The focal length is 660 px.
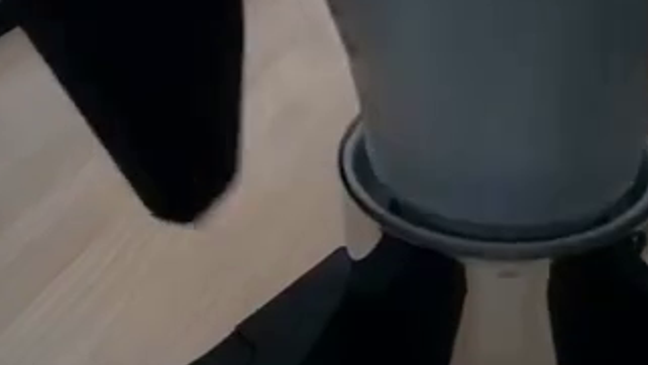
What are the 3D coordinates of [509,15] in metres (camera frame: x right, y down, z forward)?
(0.016, -0.014, 0.053)

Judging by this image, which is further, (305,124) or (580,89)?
(305,124)

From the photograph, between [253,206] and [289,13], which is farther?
[289,13]

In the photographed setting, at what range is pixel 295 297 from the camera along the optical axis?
0.280 feet

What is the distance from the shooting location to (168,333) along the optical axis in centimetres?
22.7

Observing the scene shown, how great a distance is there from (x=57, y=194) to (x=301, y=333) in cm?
25.5

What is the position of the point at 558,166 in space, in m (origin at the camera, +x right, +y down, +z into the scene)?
(0.025, -0.002, 0.066)

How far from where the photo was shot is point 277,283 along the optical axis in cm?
23.3

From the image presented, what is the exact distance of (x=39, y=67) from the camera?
0.41 meters

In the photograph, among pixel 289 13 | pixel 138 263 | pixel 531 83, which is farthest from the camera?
pixel 289 13

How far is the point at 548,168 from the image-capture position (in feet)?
0.22

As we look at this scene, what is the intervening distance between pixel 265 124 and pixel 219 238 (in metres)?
0.07

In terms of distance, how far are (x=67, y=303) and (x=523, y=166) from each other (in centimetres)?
21.9

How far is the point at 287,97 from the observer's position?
32.4cm

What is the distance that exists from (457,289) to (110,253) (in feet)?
0.69

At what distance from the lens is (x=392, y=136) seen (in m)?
0.07

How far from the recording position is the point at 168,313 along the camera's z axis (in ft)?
0.77

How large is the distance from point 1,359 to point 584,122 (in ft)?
0.75

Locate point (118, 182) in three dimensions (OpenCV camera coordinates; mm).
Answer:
(-88, 0, 300)

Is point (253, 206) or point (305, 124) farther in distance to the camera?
point (305, 124)

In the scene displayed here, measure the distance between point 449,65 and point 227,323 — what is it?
181 millimetres

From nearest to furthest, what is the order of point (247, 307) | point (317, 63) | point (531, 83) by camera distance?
point (531, 83), point (247, 307), point (317, 63)

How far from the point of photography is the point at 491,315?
0.08 m
